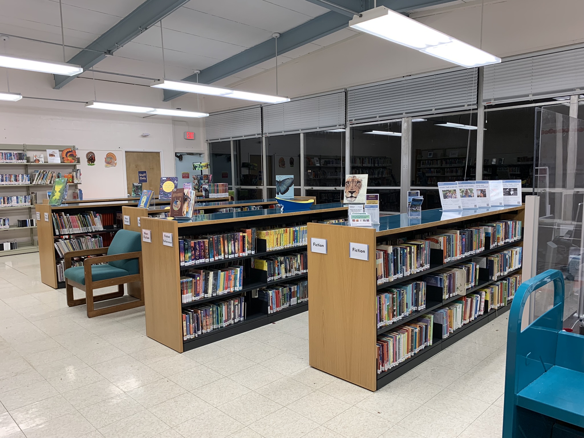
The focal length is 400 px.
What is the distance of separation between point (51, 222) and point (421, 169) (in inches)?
235

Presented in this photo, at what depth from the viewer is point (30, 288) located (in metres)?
5.87

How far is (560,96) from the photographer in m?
5.45

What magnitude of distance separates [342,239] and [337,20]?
14.6 ft

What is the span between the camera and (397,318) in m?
3.14

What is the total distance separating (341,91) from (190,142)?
5.28 meters

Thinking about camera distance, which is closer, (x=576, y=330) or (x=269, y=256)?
(x=576, y=330)

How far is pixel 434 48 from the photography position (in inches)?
149

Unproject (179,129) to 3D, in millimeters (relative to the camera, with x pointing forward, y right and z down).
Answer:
(11328, -3192, -2528)

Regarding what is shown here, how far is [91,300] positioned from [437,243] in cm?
382

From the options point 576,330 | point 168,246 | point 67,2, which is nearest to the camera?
point 576,330

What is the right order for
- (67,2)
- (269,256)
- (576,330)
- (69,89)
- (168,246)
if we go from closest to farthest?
(576,330) < (168,246) < (269,256) < (67,2) < (69,89)

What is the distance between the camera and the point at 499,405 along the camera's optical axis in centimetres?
272

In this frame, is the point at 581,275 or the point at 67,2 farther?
the point at 67,2

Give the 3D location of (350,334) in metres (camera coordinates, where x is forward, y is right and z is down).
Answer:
(3.01, 0.44, 0.87)

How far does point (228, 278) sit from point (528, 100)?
16.4 ft

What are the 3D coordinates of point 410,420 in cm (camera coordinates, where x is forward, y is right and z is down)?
(256, 76, 129)

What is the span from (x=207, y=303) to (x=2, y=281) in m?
4.34

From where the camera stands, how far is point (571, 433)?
6.15ft

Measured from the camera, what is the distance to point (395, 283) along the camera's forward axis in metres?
3.07

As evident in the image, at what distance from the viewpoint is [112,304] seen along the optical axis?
206 inches

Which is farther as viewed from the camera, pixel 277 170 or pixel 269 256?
pixel 277 170

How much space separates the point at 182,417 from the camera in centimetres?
265
